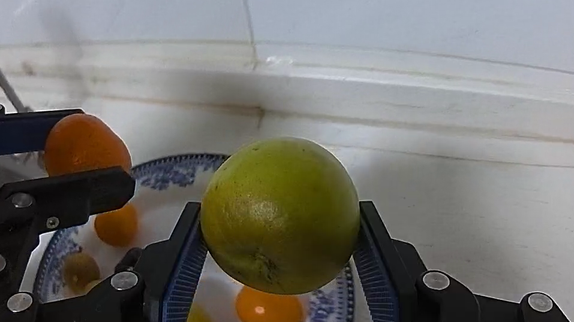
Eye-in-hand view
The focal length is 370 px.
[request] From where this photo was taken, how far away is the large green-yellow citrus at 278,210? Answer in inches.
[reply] ~3.7 in
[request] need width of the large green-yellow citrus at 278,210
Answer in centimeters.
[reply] ~4.6 cm
